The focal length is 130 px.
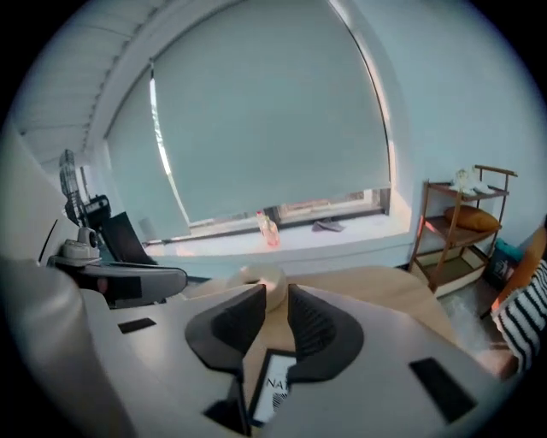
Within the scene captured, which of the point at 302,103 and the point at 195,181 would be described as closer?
the point at 302,103

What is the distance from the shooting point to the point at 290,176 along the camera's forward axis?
0.927m

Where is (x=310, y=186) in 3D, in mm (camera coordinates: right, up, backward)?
(271, 233, -925)

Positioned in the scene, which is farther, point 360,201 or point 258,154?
point 360,201

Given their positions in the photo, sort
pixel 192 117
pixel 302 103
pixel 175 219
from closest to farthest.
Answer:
pixel 302 103
pixel 192 117
pixel 175 219

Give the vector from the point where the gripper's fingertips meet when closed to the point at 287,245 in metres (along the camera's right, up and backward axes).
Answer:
(0.104, -0.146, -0.809)

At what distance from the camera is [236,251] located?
100.9cm

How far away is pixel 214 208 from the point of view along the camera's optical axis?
115.6 cm

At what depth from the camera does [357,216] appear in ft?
3.339

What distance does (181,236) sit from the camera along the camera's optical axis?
146.7 centimetres

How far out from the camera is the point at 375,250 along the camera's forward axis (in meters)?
0.743

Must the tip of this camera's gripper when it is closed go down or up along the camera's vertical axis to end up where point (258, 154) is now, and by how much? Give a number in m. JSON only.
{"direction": "up", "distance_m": 0.532}

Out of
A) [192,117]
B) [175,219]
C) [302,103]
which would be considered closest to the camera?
[302,103]

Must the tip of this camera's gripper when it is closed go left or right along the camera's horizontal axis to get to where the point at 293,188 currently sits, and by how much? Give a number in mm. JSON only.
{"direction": "right", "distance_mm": 154}

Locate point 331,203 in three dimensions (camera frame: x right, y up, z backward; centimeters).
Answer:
(52.8, 14.0, -113.5)

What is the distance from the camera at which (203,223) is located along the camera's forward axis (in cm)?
148.8

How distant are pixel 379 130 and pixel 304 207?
88.8 cm

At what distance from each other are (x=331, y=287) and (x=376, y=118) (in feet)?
3.668

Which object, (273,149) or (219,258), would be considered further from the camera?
(219,258)

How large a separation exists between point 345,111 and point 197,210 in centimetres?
154.3

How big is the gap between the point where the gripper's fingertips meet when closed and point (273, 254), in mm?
821

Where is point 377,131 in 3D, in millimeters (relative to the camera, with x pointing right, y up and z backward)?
(738, 623, -672)

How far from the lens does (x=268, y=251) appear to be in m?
0.916

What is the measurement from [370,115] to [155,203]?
7.853ft

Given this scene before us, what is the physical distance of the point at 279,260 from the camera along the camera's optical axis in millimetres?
905

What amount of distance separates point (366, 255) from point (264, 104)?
1.284 meters

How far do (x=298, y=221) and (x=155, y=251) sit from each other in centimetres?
200.6
